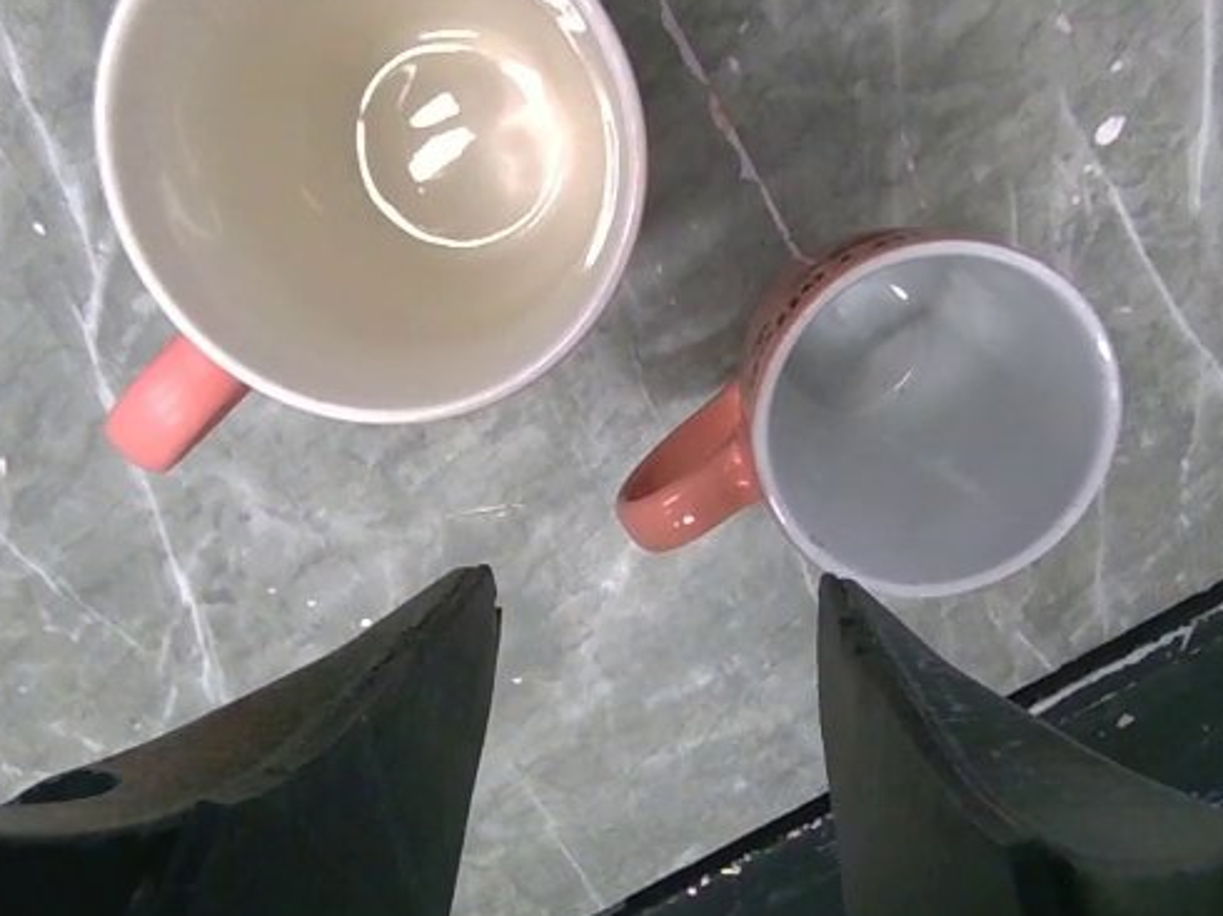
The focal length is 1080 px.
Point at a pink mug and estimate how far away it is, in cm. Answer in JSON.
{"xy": [368, 116], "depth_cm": 24.9}
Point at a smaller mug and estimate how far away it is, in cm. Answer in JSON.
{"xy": [897, 350], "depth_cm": 27.8}
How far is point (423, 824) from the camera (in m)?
0.11
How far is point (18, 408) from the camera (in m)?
0.27
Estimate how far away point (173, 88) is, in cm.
16.9
